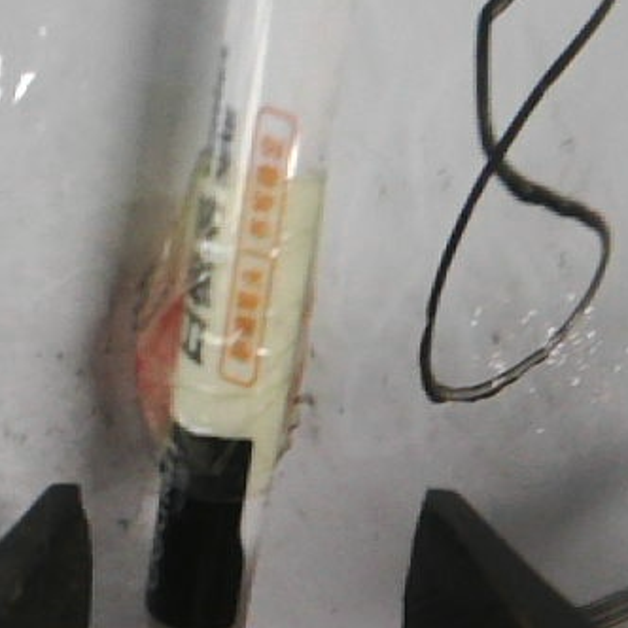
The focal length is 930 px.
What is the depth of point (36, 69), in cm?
11.7
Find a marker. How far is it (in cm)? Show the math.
Location: (243, 261)
Edge pixels: (159, 312), (305, 332)
Size in pixels = √((305 − 159)² + (332 − 312)²) = 147 px
True size ≈ 2.0 cm
Distance from the camera = focal length × true size ÷ size in pixels = 930 × 2.0 ÷ 147 = 12.7 cm
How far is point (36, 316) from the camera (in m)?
0.13
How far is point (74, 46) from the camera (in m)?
0.12
